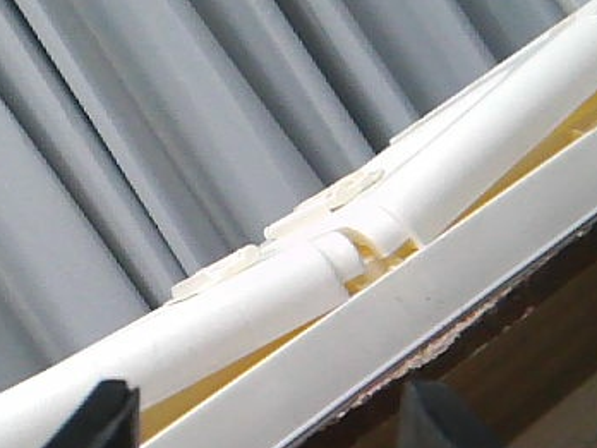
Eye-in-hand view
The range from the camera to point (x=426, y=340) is 31 centimeters.
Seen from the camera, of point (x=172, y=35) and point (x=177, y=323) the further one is point (x=172, y=35).
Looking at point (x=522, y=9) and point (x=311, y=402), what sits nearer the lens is point (x=311, y=402).
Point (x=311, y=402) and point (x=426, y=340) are 5 centimeters apart.
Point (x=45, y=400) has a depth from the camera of 28 centimeters.
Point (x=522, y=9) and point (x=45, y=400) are 88 centimeters apart.
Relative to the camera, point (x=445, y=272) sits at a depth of 32 centimeters.
